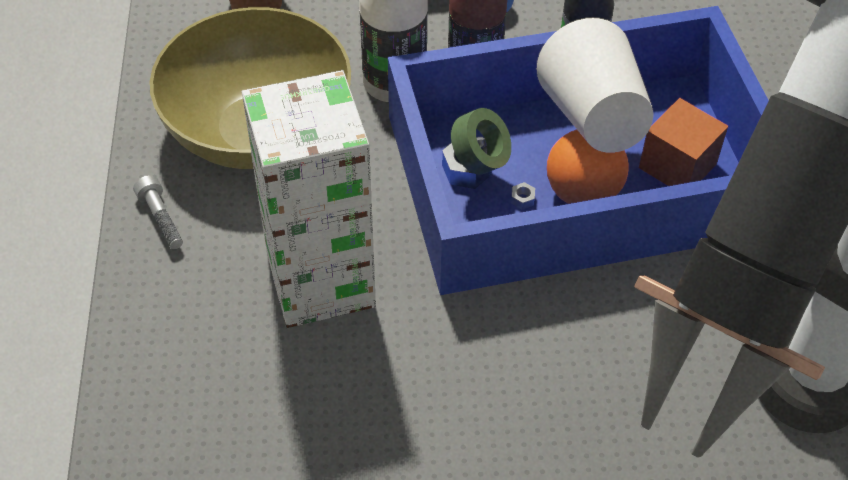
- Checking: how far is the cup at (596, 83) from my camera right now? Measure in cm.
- about 98.1 cm
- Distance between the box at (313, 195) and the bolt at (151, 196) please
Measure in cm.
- about 23.4 cm
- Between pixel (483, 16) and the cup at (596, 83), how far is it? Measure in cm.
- about 15.7 cm
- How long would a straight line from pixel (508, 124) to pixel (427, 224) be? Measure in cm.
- about 16.0 cm
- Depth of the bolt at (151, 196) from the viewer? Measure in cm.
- about 105.6 cm
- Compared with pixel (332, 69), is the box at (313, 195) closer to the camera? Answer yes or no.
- yes
